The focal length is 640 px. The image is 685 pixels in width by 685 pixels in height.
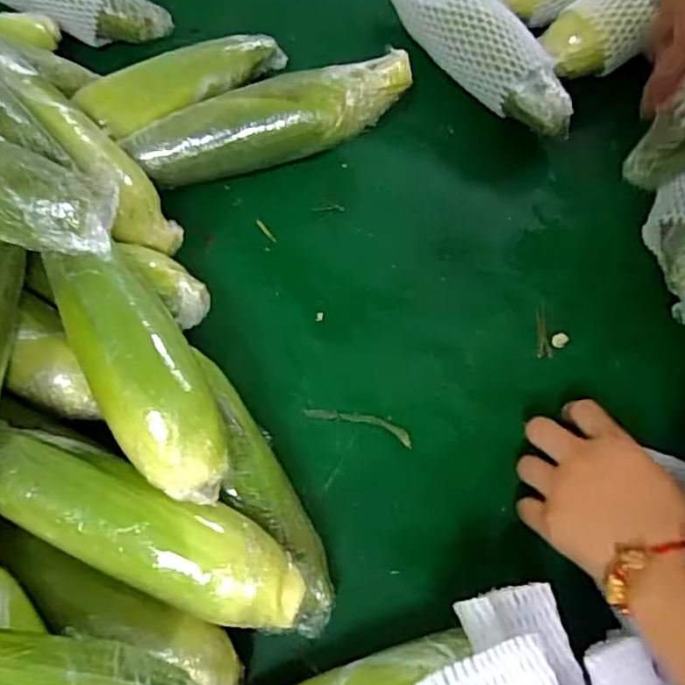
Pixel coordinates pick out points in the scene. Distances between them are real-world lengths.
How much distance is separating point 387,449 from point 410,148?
0.945 ft

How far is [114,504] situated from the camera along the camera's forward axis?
0.355 metres

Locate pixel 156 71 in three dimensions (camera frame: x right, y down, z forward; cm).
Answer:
(-16.3, -23.8, 53.8)

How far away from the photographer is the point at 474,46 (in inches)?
22.73

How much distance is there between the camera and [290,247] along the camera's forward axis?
1.777 ft

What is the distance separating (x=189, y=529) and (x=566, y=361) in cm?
31.9

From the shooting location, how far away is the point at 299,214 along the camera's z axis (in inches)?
21.85

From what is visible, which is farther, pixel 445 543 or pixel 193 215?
pixel 193 215

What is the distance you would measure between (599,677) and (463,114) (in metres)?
0.472

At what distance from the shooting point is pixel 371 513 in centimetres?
45.9

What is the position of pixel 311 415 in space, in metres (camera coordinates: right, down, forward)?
(-0.024, 0.054, 0.479)

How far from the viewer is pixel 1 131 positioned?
408 millimetres

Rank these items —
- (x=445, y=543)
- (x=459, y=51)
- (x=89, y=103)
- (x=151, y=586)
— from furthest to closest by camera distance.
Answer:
(x=459, y=51) → (x=89, y=103) → (x=445, y=543) → (x=151, y=586)

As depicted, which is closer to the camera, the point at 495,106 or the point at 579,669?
the point at 579,669

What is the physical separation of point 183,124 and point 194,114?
0.51 inches

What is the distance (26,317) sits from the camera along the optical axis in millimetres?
428

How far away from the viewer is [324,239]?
0.550m

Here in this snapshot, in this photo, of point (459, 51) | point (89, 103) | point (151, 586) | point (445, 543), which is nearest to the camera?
point (151, 586)

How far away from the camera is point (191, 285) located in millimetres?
465

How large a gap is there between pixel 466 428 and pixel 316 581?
16.1 cm

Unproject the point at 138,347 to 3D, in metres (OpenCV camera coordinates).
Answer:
(-0.122, 0.003, 0.372)

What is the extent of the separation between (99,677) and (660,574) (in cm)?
28.1

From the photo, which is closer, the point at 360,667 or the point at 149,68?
the point at 360,667
